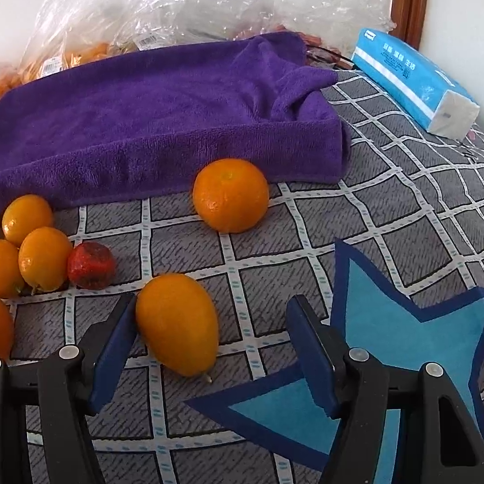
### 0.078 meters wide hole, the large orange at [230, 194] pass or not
Yes

